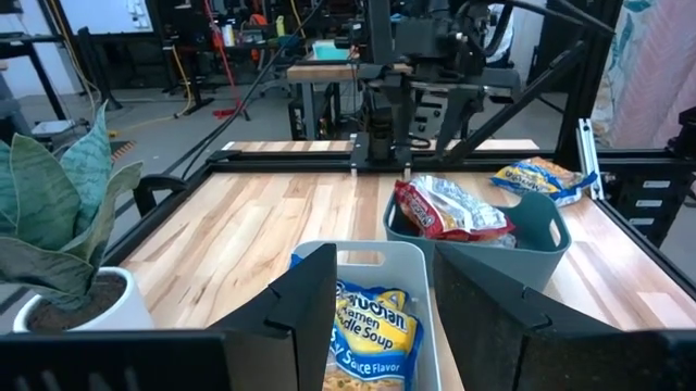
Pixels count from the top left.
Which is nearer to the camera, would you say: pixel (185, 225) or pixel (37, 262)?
pixel (37, 262)
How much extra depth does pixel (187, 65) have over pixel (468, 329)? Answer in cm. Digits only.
442.0
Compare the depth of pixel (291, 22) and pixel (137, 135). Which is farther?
pixel (291, 22)
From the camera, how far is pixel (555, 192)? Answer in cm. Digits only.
57.7
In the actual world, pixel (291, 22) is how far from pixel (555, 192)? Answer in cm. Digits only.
438.5
